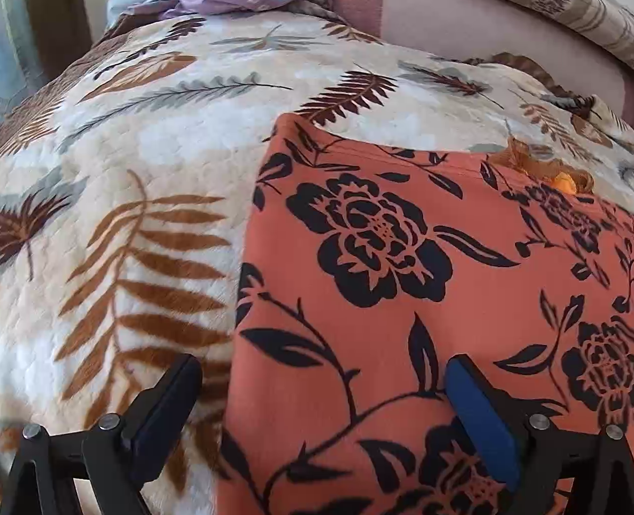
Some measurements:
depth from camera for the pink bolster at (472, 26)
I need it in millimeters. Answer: 399 millimeters
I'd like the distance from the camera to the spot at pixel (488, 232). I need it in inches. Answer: 5.9 inches
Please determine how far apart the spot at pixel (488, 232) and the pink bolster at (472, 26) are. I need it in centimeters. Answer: 52.4 centimeters
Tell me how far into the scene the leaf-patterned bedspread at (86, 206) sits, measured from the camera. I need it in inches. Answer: 6.3 inches
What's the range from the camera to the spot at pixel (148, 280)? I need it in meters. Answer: 0.131 meters
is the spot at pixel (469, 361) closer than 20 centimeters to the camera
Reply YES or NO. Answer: YES
